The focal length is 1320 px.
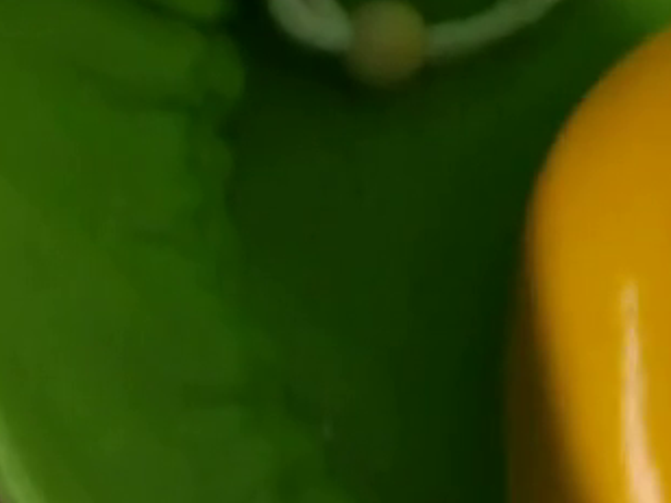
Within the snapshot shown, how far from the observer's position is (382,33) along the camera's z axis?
23.3 cm

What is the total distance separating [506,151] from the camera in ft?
0.779

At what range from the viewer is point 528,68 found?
9.32 inches

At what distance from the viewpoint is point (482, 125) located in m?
0.238

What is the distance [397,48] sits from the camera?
9.16 inches

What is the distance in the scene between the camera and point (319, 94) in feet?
0.801

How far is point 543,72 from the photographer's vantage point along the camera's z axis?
236 mm

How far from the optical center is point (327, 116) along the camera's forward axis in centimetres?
24.4

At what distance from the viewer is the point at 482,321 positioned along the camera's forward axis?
237 mm
